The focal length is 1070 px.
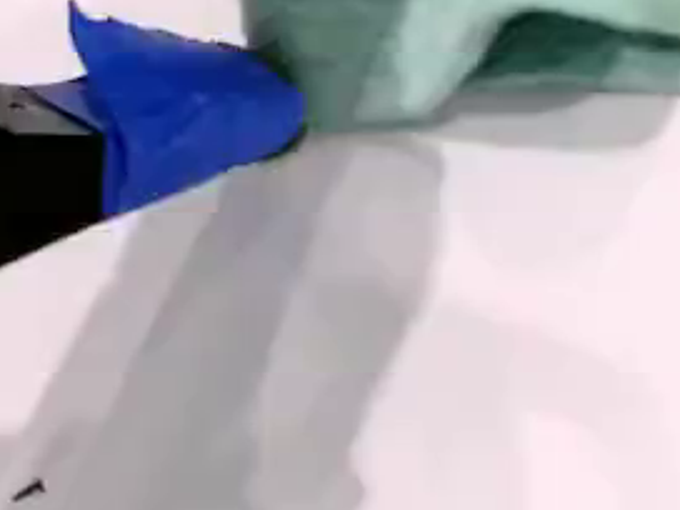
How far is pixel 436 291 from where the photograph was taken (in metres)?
0.13

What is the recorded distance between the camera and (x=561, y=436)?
0.372 ft

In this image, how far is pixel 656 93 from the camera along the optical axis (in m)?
0.12

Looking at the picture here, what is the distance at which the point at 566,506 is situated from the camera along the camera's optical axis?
0.11m

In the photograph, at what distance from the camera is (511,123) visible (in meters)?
0.14

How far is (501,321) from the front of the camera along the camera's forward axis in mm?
124

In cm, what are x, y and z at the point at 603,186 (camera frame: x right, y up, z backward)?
(3.0, 0.9, -12.2)

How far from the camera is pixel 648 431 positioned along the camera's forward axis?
0.352 feet

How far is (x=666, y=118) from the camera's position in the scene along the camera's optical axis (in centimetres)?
12.0

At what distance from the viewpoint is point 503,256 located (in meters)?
0.13
